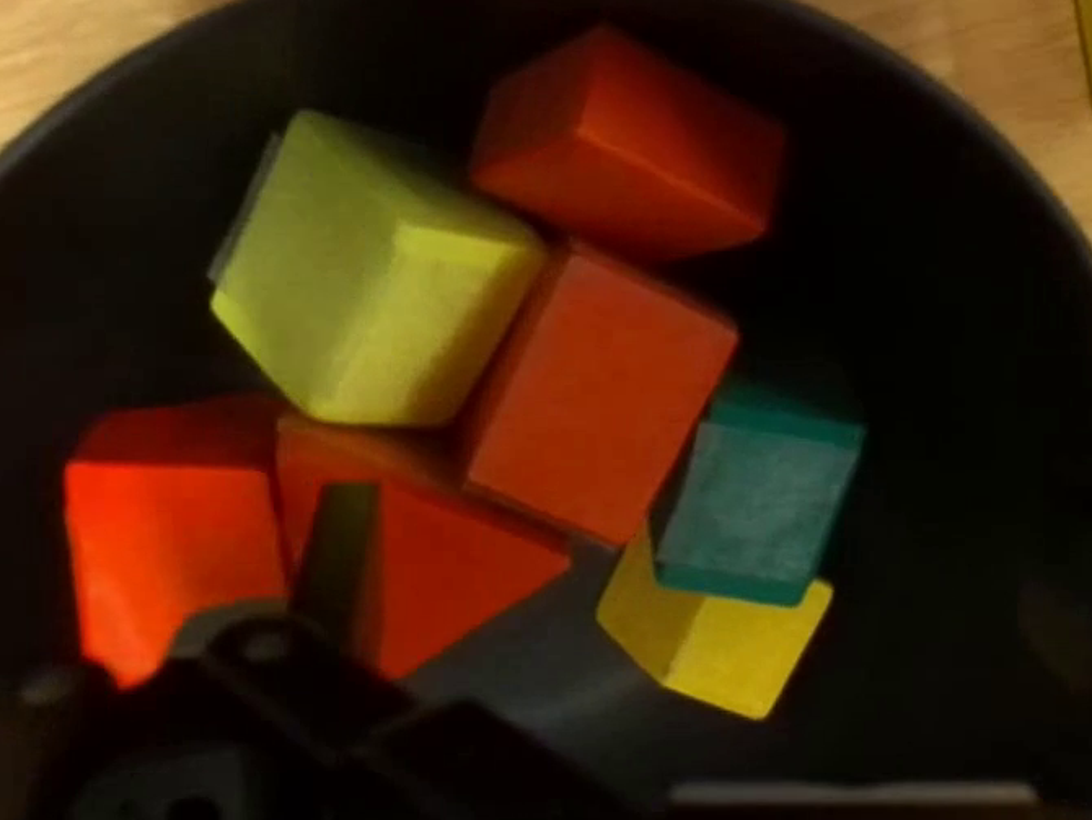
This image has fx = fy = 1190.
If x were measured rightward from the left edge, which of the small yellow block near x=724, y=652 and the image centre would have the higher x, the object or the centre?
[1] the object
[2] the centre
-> 1
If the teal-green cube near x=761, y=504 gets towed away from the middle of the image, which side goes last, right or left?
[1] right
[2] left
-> 2
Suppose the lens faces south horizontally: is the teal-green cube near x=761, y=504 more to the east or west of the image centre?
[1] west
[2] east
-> 1
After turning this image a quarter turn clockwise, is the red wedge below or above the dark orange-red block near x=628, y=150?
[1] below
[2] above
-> 2
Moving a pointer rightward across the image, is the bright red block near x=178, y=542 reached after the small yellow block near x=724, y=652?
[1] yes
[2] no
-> 2
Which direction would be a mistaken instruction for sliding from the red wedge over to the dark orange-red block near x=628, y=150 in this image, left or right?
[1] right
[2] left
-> 2
